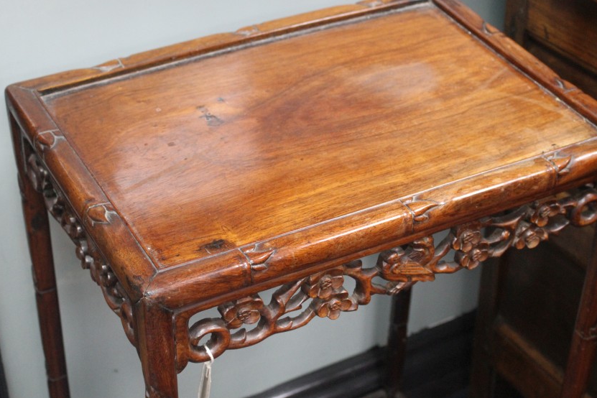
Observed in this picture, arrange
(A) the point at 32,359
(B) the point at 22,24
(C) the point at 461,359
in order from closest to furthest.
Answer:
(B) the point at 22,24
(A) the point at 32,359
(C) the point at 461,359

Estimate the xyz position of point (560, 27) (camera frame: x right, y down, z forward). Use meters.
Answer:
(0.36, -0.23, 1.16)

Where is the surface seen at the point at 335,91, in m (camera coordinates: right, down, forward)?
(0.04, -0.13, 1.01)

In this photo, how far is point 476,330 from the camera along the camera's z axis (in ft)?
5.08

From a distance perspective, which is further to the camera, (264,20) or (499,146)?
(264,20)

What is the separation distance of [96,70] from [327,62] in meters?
0.28

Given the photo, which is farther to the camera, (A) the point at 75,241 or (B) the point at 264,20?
(B) the point at 264,20

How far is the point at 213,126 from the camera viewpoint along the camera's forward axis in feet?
3.14

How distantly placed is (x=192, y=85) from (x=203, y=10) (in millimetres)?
198

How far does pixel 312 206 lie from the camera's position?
0.84 meters

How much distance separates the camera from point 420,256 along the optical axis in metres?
0.88

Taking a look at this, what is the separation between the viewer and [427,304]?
5.40 feet

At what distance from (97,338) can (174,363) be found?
55 cm

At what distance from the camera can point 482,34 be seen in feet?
3.59

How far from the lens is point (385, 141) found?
93 cm

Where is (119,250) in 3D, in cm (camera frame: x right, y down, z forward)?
(-16, 5, 78)

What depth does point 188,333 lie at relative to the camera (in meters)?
0.80

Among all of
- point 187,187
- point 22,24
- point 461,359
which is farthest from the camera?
point 461,359

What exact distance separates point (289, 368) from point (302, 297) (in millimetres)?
715

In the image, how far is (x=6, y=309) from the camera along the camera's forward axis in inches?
48.5

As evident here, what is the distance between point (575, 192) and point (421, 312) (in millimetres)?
722

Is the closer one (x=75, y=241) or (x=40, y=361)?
(x=75, y=241)

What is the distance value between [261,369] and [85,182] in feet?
2.37
